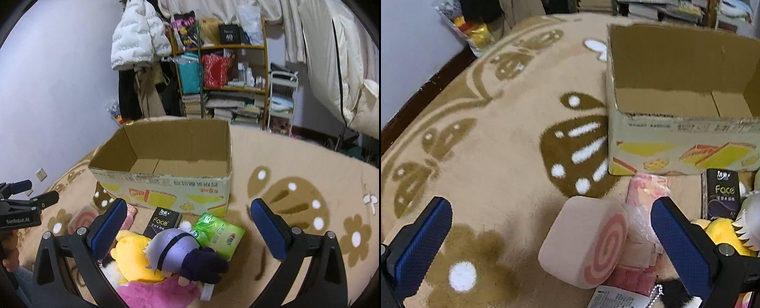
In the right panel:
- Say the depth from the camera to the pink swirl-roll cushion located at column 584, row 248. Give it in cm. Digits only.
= 17.7
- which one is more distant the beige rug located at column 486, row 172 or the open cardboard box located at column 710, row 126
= beige rug
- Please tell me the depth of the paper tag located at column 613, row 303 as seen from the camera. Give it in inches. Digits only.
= 7.4
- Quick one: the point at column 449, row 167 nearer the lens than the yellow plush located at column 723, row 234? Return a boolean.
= false
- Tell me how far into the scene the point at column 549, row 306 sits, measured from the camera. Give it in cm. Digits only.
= 19.9
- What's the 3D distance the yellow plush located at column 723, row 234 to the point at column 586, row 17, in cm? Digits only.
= 54.3
